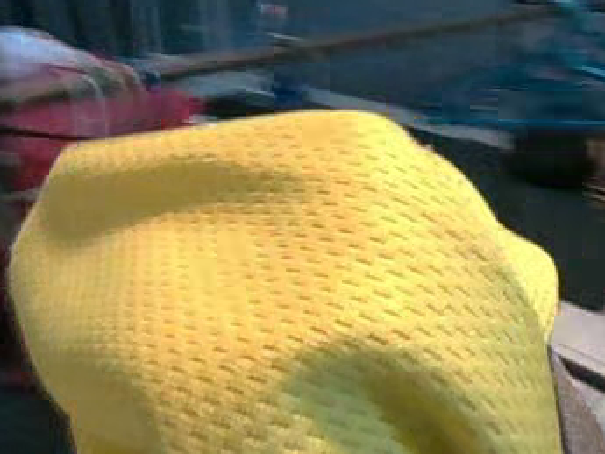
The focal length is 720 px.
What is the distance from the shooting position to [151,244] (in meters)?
0.076

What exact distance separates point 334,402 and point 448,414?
1.0cm

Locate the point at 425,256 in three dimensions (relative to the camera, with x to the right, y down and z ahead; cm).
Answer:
(1.1, 0.3, 6.1)

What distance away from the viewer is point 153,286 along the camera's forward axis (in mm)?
74

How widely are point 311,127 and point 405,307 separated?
0.067ft

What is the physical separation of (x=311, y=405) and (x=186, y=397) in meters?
0.013

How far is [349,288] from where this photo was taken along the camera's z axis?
0.199ft

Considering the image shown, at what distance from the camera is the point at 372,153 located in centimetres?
6.6

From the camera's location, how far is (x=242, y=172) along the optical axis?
0.069 metres

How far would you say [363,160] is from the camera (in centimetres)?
6.5

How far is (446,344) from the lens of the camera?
61 mm

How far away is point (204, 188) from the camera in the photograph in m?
0.071

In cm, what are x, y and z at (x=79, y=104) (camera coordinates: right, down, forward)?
(-16.3, -9.2, 54.8)

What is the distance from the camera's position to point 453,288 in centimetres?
6.2

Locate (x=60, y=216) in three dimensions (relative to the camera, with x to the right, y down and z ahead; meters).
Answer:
(-0.027, -0.001, 0.084)
